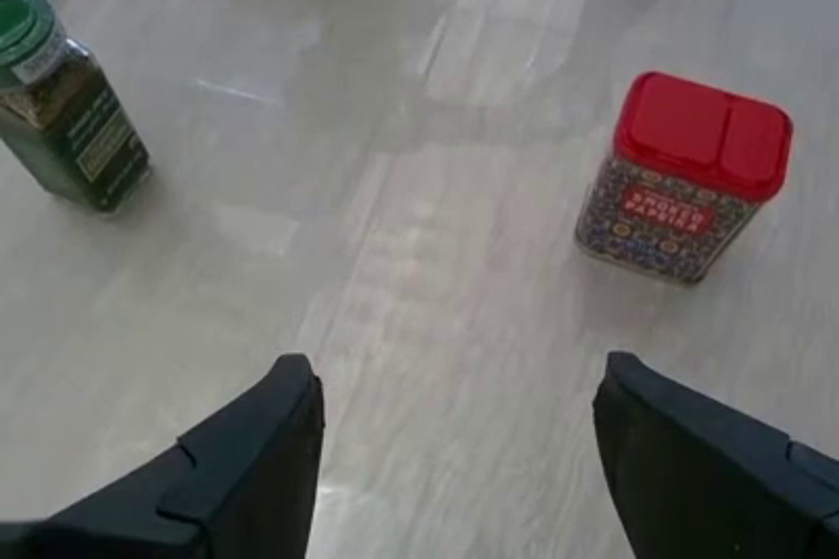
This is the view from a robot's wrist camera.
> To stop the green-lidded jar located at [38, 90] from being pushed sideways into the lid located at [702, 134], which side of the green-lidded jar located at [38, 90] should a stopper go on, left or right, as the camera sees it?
Right.
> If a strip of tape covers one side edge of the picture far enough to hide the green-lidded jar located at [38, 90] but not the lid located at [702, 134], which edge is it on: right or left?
Left.
